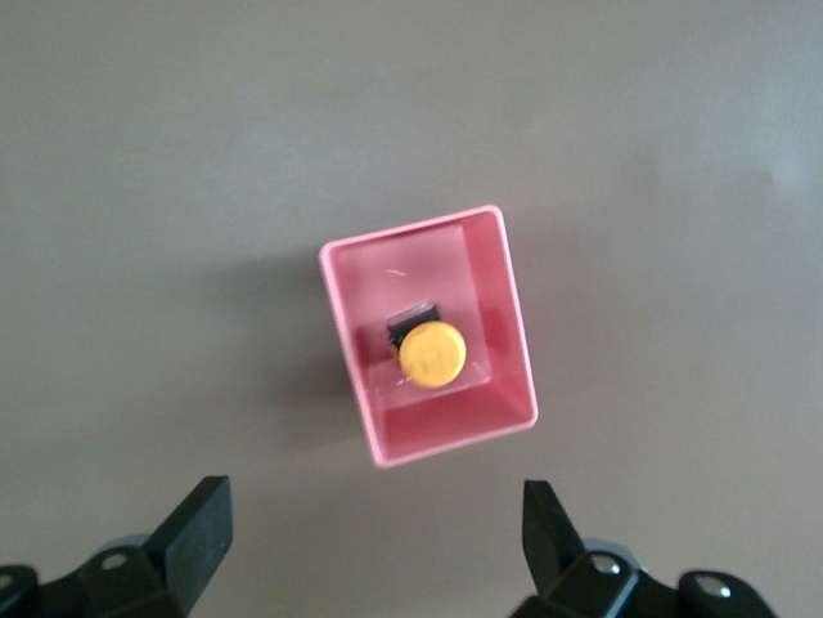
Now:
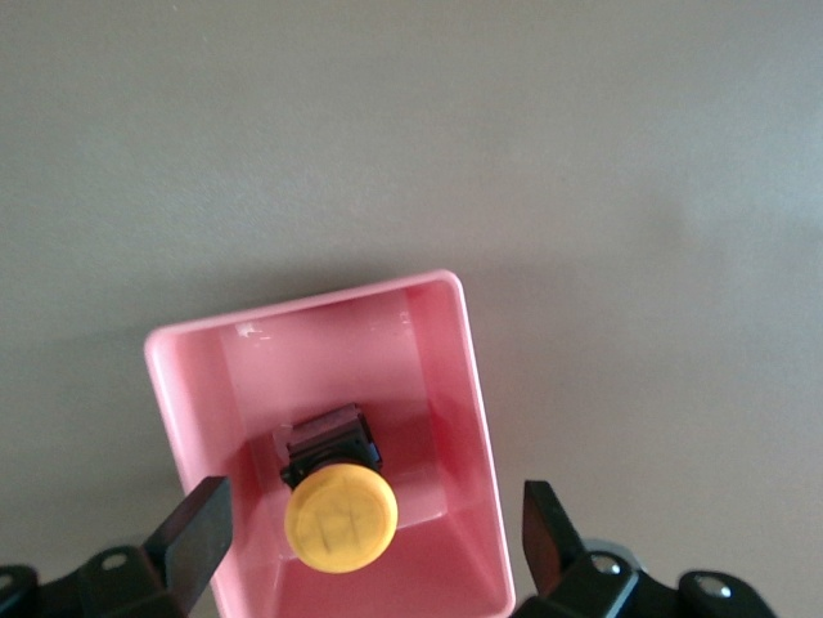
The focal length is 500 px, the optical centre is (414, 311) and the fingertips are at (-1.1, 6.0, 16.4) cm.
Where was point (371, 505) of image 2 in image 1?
[450, 345]
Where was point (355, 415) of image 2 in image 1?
[432, 306]
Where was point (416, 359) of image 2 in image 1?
[470, 272]
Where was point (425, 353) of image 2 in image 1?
[476, 267]
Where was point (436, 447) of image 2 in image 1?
[484, 333]
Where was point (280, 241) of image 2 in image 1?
[379, 192]
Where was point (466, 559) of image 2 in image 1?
[506, 401]
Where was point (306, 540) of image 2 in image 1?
[413, 365]
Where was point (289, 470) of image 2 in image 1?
[394, 336]
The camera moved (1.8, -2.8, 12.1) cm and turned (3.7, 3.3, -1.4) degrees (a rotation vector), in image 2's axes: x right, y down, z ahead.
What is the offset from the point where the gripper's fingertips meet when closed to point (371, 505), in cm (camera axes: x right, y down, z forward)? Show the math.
Match in image 1: (450, 345)
Lens distortion: small
With the camera's turn undone = (450, 345) rotated by (-3.7, -3.3, 1.4) degrees = (420, 378)
Parallax in y = 378 - 505 = -127 px
Pixels from centre = 378 - 311 = 67 px
Depth = (focal length × move down - pixels from centre × move ahead) / parallax = (500 × (-2.8) - 67 × 12.1) / (-127) = (-1400 - 810.7) / (-127) = -2210.7 / (-127) = 17.4 cm
Right of the camera = (x - centre x) × depth / focal length = (371 - 414) × 17.4 / 500 = -1.5 cm
Down from the camera = (y - centre y) × depth / focal length = (505 - 311) × 17.4 / 500 = 6.8 cm
From the fingertips = (right, down, depth) - fingertips = (-1.5, 6.8, 17.4) - (-1.1, 6.0, 16.4) = (-0.4, 0.8, 1.0) cm
Would closing now pinch that exact spot? maybe
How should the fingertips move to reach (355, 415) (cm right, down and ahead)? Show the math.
Match in image 1: (432, 306)
Lens distortion: small
With the camera's turn undone = (432, 306) rotated by (-3.7, -3.3, 1.4) degrees = (403, 338)
Parallax in y = 338 - 415 = -77 px
Pixels from centre = 338 - 311 = 27 px
Depth = (focal length × move down - pixels from centre × move ahead) / parallax = (500 × (-2.8) - 27 × 12.1) / (-77) = (-1400 - 326.7) / (-77) = -1726.7 / (-77) = 22.4 cm
Right of the camera = (x - centre x) × depth / focal length = (355 - 414) × 22.4 / 500 = -2.6 cm
Down from the camera = (y - centre y) × depth / focal length = (415 - 311) × 22.4 / 500 = 4.7 cm
From the fingertips = (right, down, depth) - fingertips = (-2.6, 4.7, 22.4) - (-1.1, 6.0, 16.4) = (-1.5, -1.3, 6.0) cm
Would closing now pinch that exact spot? no
